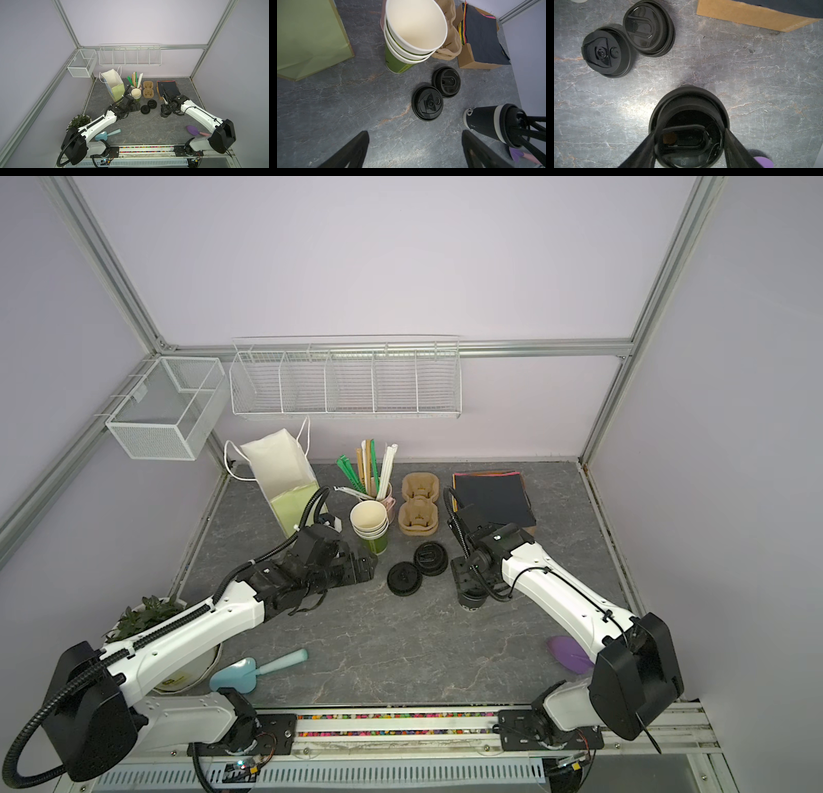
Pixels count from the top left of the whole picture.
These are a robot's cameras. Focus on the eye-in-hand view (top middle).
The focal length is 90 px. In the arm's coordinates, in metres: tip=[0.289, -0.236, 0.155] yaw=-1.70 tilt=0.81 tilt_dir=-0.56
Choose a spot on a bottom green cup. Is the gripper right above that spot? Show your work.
Bottom green cup: at (398, 65)
Where the gripper would land: (387, 121)
Error right in the image ≈ 0.002 m
Error up in the image ≈ 0.101 m
Image right, in the arm's axes = (cos(yaw), sin(yaw)) = (cos(-1.70), sin(-1.70)) = (-0.129, -0.992)
Image up, in the arm's axes = (-sin(yaw), cos(yaw)) = (0.992, -0.129)
Move = error right × image right + error up × image up = 0.002 × (-0.129, -0.992) + 0.101 × (0.992, -0.129) = (0.100, -0.015) m
Target = tip + move = (0.289, -0.236) + (0.100, -0.015) = (0.389, -0.251) m
Distance to move = √(0.100² + (-0.015)²) = 0.101 m
Lined up (within 0.02 m)? 0.101 ≥ 0.02, so no
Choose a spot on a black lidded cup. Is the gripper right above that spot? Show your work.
Black lidded cup: at (483, 120)
Where the gripper would land: (387, 121)
Error right in the image ≈ 0.232 m
Error up in the image ≈ -0.004 m
Image right, in the arm's axes = (cos(yaw), sin(yaw)) = (cos(-1.70), sin(-1.70)) = (-0.129, -0.992)
Image up, in the arm's axes = (-sin(yaw), cos(yaw)) = (0.992, -0.129)
Move = error right × image right + error up × image up = 0.232 × (-0.129, -0.992) + (-0.004) × (0.992, -0.129) = (-0.034, -0.230) m
Target = tip + move = (0.289, -0.236) + (-0.034, -0.230) = (0.255, -0.466) m
Distance to move = √((-0.034)² + (-0.230)²) = 0.232 m
Lined up (within 0.02 m)? 0.232 ≥ 0.02, so no
